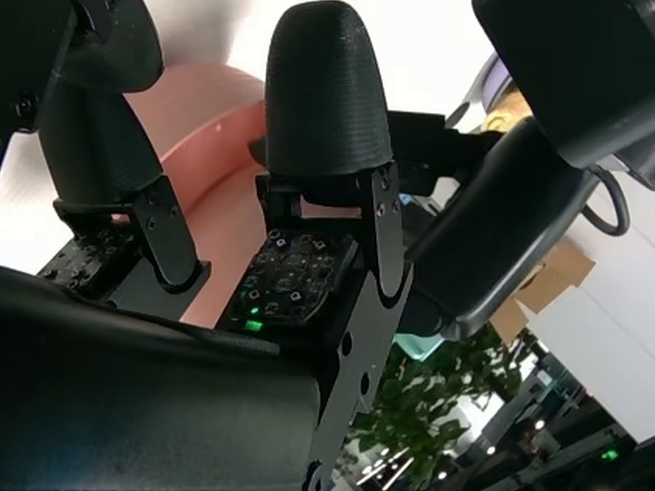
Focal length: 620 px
Looking at this photo, what's the depth of the spot at pixel (428, 53)? Tell me briefly.
Answer: 0.59 m from the camera.
In three-dimensional space, how far apart are the spot at pixel (428, 53) and the spot at pixel (585, 356)? Tell me briefly.
Answer: Around 2.06 m, point to point.
The spot at pixel (554, 300) is how far from the camera? Tell me briefly.
Answer: Estimated at 2.34 m.
